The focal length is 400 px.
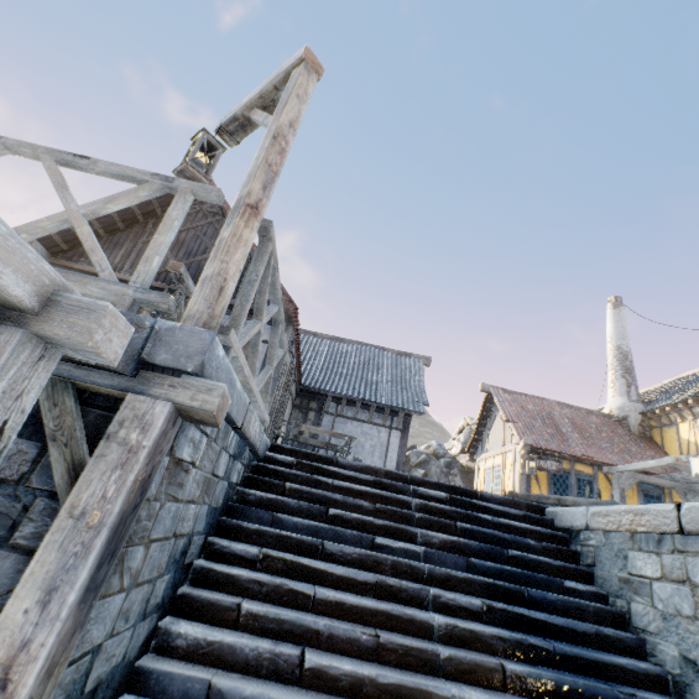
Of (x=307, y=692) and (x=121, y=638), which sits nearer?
(x=121, y=638)

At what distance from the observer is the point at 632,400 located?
56.5 ft

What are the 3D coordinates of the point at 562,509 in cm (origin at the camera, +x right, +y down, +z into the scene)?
(305, 228, 573)

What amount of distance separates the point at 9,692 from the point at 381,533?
150 inches

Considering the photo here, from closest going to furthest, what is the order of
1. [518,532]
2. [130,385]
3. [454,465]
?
[130,385] < [518,532] < [454,465]

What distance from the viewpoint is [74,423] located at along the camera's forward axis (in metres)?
2.21

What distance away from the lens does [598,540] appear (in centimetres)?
498

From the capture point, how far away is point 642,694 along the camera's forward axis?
11.5 ft

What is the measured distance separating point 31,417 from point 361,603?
3.10 meters

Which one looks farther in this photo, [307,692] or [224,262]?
[307,692]

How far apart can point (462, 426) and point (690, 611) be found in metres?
22.9

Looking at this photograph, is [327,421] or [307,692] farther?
[327,421]

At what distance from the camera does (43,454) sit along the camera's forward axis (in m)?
2.17

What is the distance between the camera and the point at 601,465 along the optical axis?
14.4m

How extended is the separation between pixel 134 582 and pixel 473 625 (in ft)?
9.85

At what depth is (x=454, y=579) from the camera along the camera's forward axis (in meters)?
4.32

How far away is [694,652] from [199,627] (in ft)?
13.9

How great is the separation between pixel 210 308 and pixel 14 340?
114 centimetres

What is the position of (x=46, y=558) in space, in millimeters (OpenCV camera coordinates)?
(-1371, 942, 1834)

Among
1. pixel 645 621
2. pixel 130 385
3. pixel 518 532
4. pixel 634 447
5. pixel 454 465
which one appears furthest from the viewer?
pixel 454 465

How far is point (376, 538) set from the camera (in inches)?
183

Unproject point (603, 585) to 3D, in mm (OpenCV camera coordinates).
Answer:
(2992, 2781, 4747)

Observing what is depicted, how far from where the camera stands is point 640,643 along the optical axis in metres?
4.03
